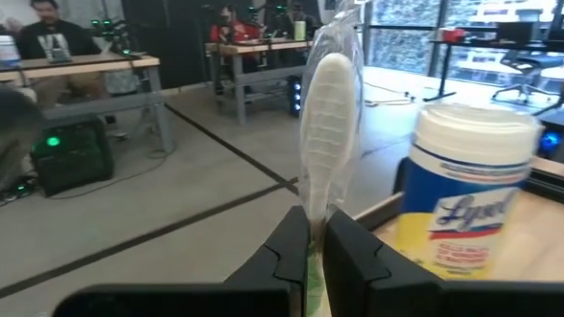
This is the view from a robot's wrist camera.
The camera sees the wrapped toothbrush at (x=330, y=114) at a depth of 8cm.
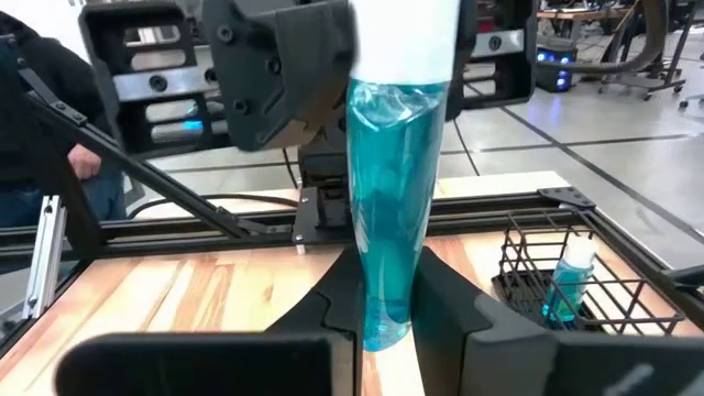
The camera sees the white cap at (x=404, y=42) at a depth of 7cm.
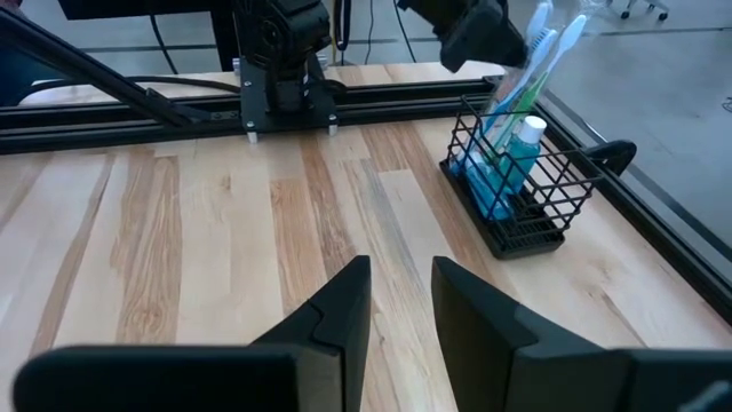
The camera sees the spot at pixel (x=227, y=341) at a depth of 30cm.
